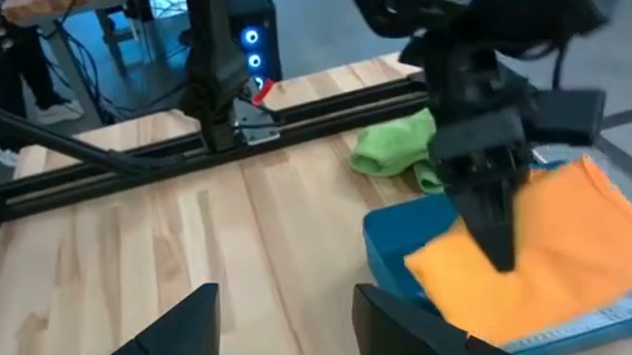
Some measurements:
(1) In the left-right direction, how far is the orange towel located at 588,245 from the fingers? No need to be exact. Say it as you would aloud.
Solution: right by two hundred eighteen millimetres
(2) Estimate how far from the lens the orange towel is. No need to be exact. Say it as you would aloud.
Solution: two hundred eighty-eight millimetres
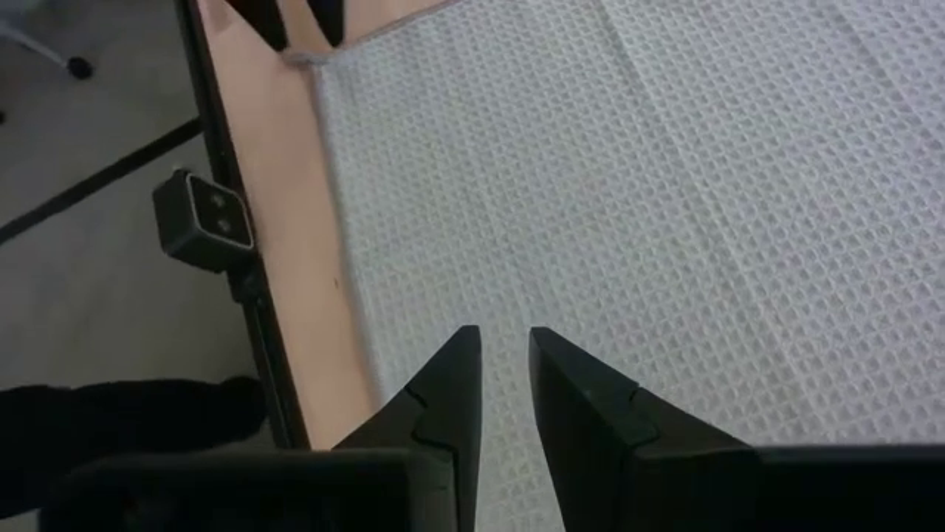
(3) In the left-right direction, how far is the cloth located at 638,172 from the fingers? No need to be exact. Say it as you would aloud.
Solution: right by eighty millimetres
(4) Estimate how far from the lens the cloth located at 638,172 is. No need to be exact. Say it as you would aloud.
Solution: two hundred fifty-nine millimetres
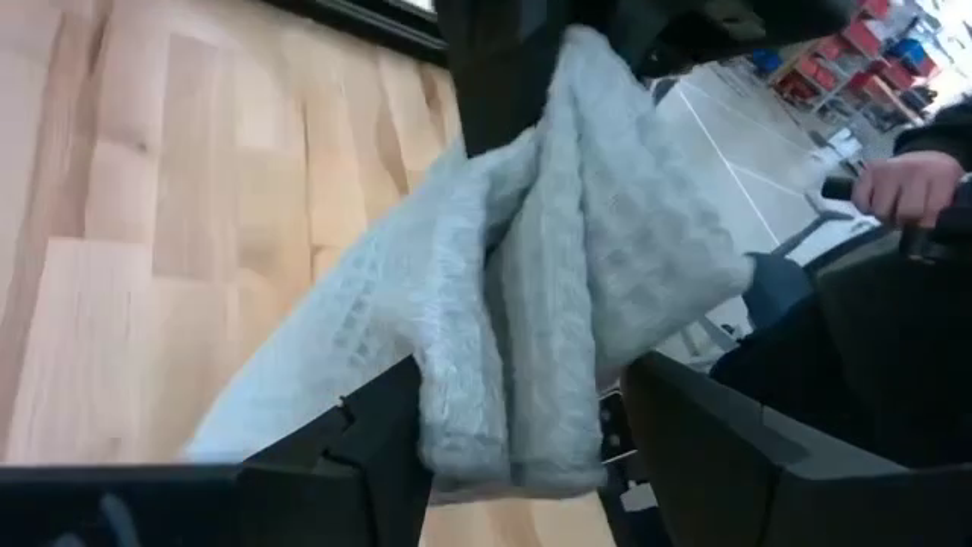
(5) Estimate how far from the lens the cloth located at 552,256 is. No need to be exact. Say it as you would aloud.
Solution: ninety-one millimetres
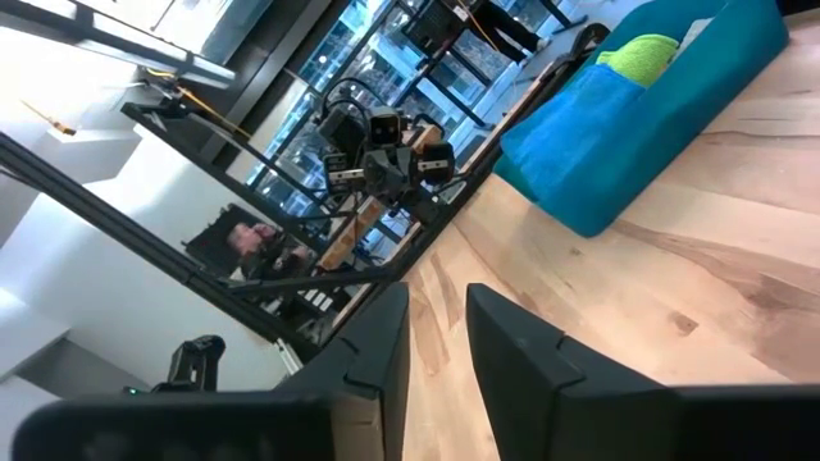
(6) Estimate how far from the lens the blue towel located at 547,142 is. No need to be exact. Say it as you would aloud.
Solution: four hundred forty-eight millimetres
